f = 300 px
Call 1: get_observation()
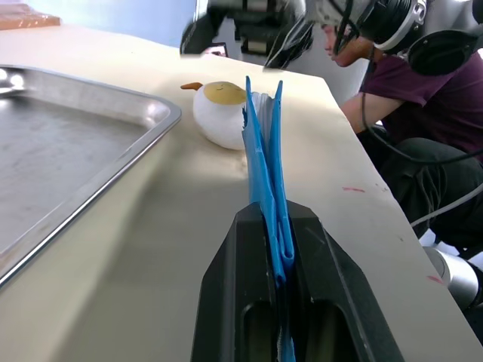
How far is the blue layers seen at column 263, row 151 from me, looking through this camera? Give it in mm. Roughly 102 millimeters.
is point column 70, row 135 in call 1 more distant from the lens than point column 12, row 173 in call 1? Yes.
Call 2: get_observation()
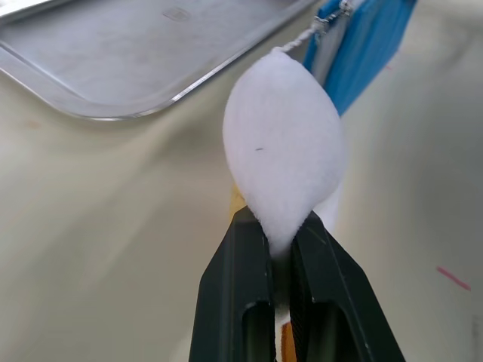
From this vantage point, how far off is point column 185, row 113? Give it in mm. Roughly 186 millimeters.
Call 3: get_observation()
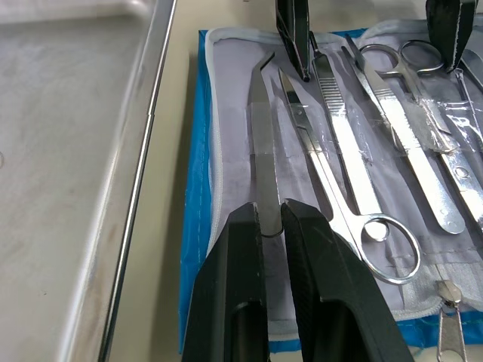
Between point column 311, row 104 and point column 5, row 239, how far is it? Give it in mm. Roughly 149 millimeters.
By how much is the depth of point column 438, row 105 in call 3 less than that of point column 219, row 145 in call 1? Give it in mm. 126 millimeters.
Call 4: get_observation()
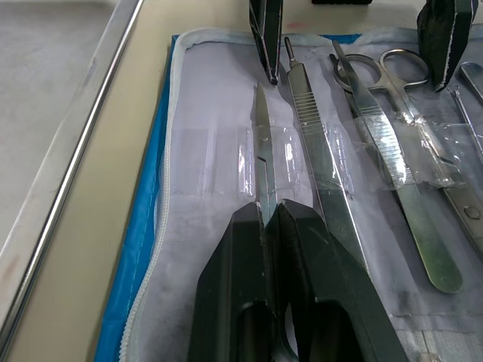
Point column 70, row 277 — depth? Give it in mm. Roughly 97 millimeters.
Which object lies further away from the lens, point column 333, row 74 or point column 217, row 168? Point column 333, row 74.
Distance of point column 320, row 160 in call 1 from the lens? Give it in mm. Roughly 298 millimeters.
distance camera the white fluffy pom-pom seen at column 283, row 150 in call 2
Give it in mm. Roughly 75 millimeters.
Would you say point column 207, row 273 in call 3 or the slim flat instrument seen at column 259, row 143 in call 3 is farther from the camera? The slim flat instrument seen at column 259, row 143 in call 3.
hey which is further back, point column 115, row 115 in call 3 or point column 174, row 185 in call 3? Point column 115, row 115 in call 3.
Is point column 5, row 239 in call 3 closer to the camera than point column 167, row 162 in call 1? Yes.
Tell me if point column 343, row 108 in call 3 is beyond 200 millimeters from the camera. No.
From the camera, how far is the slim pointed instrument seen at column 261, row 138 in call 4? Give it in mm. Roughly 119 millimeters.
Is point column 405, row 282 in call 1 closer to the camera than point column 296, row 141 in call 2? No.
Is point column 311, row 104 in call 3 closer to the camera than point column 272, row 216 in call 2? No.
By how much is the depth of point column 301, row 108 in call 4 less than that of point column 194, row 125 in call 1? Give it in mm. 172 millimeters.
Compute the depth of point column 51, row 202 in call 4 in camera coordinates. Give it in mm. Roughly 102 millimeters.
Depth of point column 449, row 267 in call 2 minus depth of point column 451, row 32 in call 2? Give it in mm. Roughly -144 millimeters.
